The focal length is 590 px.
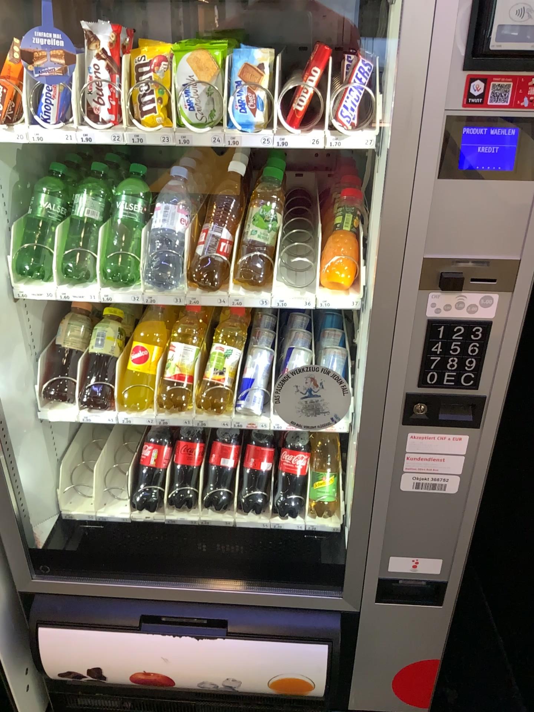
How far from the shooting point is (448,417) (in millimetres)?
961

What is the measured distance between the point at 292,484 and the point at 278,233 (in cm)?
59

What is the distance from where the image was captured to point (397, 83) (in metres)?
0.72

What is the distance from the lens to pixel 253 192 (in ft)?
3.70

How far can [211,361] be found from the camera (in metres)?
1.20

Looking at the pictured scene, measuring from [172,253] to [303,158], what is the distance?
1.85ft

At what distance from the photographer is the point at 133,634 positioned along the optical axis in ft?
3.87

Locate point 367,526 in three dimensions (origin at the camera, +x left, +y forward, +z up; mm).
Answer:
(-184, 1079, -322)

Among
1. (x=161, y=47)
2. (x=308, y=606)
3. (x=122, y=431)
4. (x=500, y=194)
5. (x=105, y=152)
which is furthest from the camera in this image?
(x=122, y=431)

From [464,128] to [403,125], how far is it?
9 centimetres

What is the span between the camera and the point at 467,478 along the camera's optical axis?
3.32ft

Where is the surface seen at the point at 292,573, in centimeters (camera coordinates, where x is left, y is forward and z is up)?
(-6, 133, -50)

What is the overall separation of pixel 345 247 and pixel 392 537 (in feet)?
1.77

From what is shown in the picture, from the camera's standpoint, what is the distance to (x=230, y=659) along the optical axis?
1.18 meters

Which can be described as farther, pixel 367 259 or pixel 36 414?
pixel 36 414

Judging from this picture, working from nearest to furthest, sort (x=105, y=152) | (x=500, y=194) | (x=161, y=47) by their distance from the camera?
(x=500, y=194) < (x=161, y=47) < (x=105, y=152)

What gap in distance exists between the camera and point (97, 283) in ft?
3.56

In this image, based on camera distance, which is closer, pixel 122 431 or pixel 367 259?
pixel 367 259

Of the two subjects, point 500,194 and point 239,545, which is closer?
point 500,194

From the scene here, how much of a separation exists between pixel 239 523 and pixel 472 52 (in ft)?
3.33

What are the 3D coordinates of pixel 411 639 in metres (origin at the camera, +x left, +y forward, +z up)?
(-0.30, 1.24, -0.61)

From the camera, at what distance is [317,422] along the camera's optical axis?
1.01m

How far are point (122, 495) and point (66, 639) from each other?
1.03 feet
